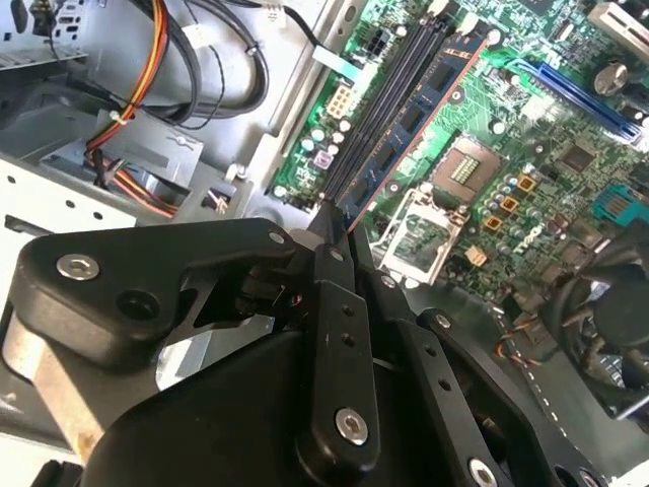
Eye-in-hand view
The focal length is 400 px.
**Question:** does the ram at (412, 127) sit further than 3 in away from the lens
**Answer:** yes

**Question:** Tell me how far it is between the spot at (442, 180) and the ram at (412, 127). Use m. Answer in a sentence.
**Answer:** distance from the spot at (442, 180) to the ram at (412, 127) is roughly 0.159 m

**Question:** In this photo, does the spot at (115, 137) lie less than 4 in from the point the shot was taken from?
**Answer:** no

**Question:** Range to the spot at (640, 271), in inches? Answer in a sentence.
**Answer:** Looking through the camera, the spot at (640, 271) is about 9.5 in away.

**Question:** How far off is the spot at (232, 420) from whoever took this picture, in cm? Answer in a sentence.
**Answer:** In this image, the depth of the spot at (232, 420) is roughly 6.2 cm.

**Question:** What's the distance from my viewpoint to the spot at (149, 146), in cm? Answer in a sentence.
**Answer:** The spot at (149, 146) has a depth from the camera of 23.9 cm.

